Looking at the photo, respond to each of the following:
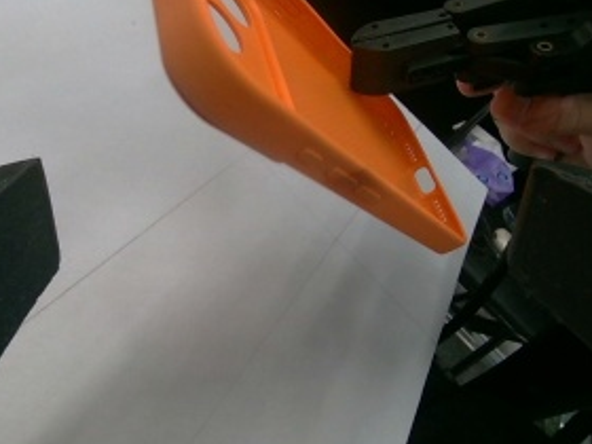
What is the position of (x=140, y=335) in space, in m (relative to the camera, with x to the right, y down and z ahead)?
(-0.076, 0.056, 0.220)

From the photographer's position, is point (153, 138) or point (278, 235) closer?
point (153, 138)

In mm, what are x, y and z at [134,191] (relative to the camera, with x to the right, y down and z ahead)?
(-94, -18, 258)

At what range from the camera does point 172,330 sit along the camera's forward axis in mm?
231

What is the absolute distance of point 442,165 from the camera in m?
0.49

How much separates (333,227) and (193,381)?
16.4 centimetres

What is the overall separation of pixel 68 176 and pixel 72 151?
0.02 m

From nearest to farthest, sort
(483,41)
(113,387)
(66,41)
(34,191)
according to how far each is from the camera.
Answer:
(34,191) < (483,41) < (113,387) < (66,41)

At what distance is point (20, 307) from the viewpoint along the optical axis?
7.6 cm

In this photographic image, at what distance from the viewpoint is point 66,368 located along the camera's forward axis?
0.630 ft

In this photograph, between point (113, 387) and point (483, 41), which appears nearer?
point (483, 41)

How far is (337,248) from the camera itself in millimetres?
340

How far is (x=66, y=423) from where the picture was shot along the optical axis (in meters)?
0.18

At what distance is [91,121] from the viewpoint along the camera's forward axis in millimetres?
264

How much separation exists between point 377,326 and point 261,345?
0.325 feet

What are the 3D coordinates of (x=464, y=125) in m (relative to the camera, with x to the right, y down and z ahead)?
(0.342, -0.198, 0.973)

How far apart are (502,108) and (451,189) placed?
0.927 ft

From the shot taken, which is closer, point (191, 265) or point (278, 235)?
point (191, 265)

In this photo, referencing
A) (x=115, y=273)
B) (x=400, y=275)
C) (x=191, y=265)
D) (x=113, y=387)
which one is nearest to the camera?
(x=113, y=387)

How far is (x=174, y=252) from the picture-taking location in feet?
0.83

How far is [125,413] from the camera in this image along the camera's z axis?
0.20 metres

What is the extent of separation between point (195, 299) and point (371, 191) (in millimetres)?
158

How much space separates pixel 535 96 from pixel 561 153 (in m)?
0.06
